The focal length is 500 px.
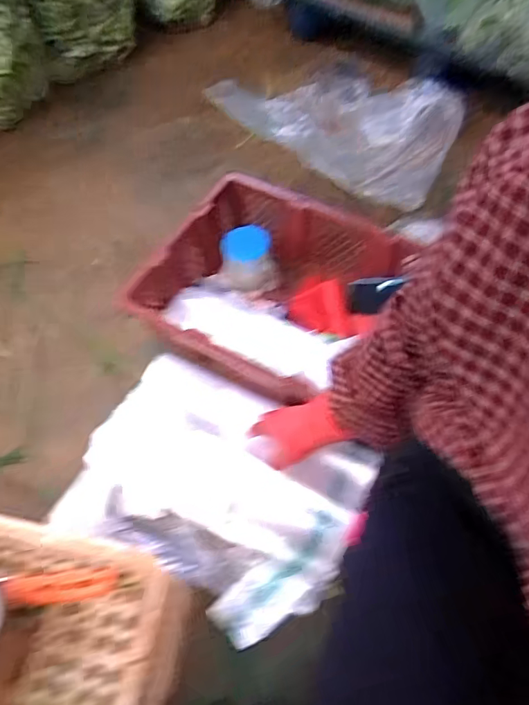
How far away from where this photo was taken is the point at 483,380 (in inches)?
11.11

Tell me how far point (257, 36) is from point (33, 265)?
0.819 m

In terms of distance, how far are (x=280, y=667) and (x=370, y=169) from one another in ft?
3.032

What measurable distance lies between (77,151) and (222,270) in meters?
0.528

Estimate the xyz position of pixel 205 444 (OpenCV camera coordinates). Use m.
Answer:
(-0.088, 0.138, 0.752)

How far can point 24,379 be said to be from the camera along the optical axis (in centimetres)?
84.0

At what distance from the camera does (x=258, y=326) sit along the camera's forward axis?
0.833 m

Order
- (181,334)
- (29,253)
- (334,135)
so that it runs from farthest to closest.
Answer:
1. (334,135)
2. (29,253)
3. (181,334)

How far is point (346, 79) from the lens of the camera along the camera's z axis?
1.178 metres

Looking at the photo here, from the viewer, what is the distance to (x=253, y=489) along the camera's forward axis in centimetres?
71.6

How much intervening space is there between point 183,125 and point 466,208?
3.663 feet

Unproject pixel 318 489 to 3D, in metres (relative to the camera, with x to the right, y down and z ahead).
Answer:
(0.079, 0.200, 0.735)

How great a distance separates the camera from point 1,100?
1.111 metres

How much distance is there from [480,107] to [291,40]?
20.53 inches

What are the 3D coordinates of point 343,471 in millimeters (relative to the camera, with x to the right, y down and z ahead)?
(117, 175, 740)

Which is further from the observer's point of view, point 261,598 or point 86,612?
point 261,598

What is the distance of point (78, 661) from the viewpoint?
0.494 m

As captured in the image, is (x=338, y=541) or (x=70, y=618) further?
(x=338, y=541)

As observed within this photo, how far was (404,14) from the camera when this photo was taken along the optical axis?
1093 mm

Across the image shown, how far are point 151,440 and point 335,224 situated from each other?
489 mm

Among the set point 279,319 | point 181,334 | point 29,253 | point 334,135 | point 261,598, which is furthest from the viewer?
point 334,135

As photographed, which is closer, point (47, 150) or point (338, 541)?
point (338, 541)

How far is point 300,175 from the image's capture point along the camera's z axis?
3.550 feet
